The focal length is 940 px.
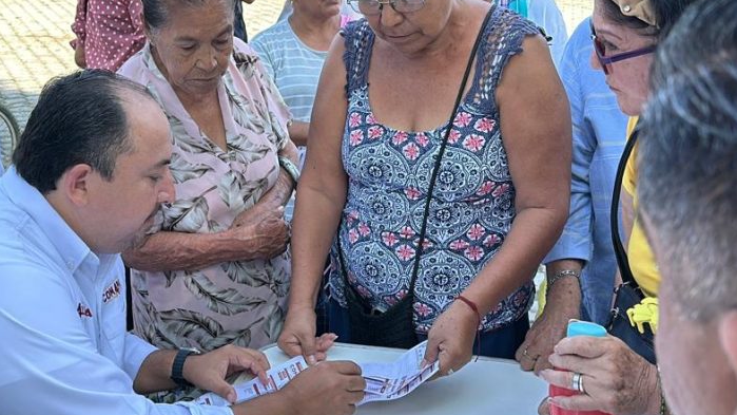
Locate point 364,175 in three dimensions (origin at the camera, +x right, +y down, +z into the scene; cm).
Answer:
(-1, -8, 231)

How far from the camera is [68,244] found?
1843 millimetres

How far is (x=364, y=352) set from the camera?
7.48 ft

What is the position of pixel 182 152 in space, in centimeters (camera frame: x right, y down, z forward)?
(-50, -15, 249)

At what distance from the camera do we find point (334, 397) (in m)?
1.92

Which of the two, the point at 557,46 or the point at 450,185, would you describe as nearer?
the point at 450,185

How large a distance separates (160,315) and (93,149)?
798mm

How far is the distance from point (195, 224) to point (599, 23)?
1.13 meters

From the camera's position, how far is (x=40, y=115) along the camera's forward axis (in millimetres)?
1854

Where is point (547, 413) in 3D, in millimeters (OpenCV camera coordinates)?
(362, 418, 1968)

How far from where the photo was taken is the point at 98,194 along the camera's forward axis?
1.85 meters

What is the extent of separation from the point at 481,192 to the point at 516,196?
9cm

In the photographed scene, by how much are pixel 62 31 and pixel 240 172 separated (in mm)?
10148

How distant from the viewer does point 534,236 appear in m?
2.21

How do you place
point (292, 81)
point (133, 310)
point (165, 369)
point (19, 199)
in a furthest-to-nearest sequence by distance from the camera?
point (292, 81) → point (133, 310) → point (165, 369) → point (19, 199)

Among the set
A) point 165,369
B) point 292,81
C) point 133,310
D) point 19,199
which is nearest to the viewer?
point 19,199

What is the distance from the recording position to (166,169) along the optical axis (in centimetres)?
197

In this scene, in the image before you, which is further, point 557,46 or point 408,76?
point 557,46

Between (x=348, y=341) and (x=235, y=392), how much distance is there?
480 mm

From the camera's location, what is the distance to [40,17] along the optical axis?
13.0 meters

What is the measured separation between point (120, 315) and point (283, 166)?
0.82 meters

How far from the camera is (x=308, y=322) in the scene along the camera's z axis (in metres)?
2.28

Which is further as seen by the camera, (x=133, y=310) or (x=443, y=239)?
(x=133, y=310)
